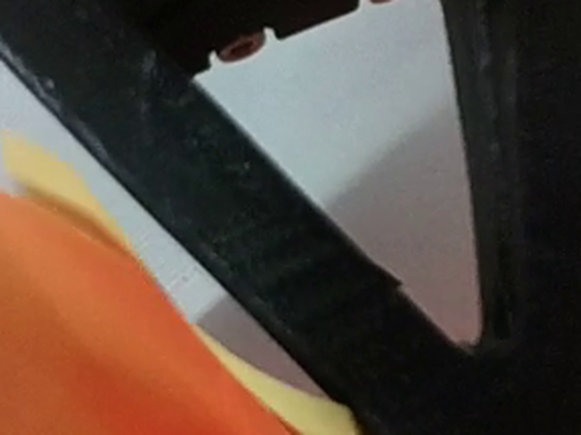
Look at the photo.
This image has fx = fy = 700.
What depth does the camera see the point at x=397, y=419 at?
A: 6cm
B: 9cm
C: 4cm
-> A
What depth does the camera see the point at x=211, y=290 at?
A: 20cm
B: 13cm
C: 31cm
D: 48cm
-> C
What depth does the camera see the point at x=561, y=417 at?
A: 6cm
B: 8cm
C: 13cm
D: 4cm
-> A
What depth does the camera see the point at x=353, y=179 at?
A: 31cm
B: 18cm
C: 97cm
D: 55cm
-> A
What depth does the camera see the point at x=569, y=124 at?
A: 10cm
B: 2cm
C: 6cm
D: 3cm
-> C
